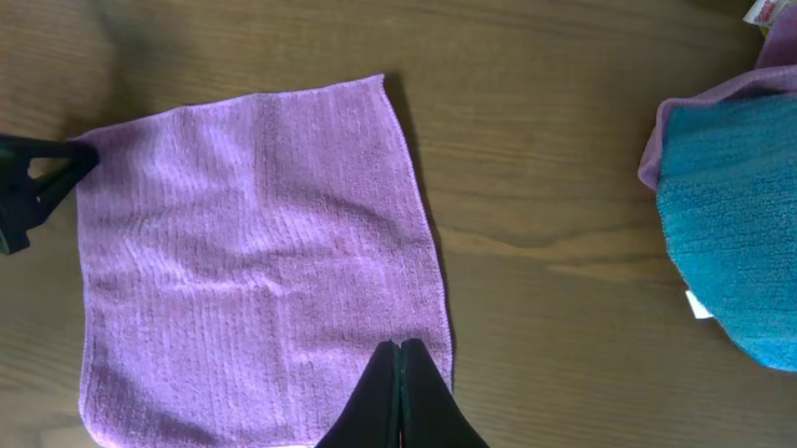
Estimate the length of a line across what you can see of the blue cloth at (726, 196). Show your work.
Real span ≈ 15.9 cm
Endpoints: (726, 102), (726, 331)
Span in pixels = 331 - 102 = 229 px
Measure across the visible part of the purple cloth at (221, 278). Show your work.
Real span ≈ 30.6 cm
Endpoints: (85, 299), (433, 247)
Span in pixels = √((433 - 85)² + (299 - 247)²) = 352 px
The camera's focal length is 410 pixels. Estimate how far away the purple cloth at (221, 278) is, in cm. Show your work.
Distance from the camera = focal length · real span / span in pixels = 410 · 30.6 / 352 = 35.6 cm
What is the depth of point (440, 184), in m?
0.326
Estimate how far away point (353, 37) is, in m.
0.344
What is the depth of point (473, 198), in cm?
32.3
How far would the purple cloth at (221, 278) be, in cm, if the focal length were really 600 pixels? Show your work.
Distance from the camera = focal length · real span / span in pixels = 600 · 30.6 / 352 = 52.2 cm
